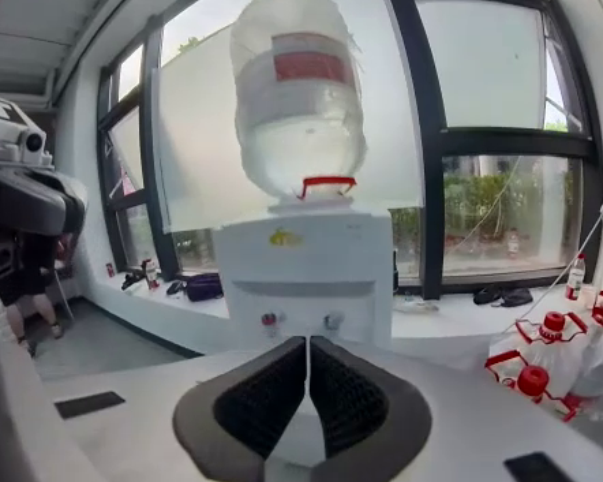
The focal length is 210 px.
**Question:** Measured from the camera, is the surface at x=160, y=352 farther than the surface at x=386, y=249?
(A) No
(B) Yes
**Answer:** (B) Yes

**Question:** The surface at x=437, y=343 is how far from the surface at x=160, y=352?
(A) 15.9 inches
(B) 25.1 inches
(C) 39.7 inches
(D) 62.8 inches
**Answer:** (D) 62.8 inches

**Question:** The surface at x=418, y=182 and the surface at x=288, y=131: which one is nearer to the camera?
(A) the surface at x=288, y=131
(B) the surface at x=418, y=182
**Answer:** (A) the surface at x=288, y=131

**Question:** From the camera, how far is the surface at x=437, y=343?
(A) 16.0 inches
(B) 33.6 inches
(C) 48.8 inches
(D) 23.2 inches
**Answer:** (D) 23.2 inches

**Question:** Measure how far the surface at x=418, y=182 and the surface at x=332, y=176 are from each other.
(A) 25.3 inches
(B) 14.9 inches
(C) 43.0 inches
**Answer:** (A) 25.3 inches

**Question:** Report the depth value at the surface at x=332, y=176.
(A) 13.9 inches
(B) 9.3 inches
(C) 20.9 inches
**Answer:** (A) 13.9 inches

